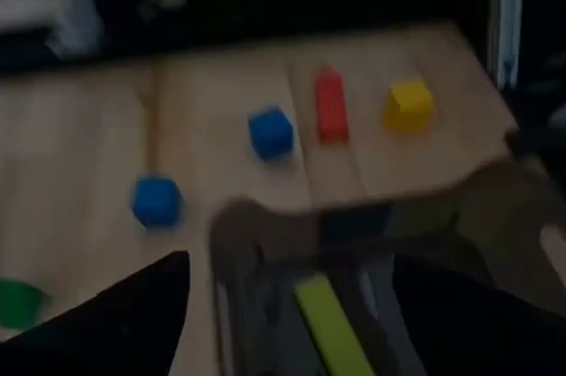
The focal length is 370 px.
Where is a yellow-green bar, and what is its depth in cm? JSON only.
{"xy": [334, 341], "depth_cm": 22.6}
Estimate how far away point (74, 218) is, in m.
0.316
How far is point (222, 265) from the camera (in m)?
0.223
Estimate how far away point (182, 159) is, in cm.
33.9
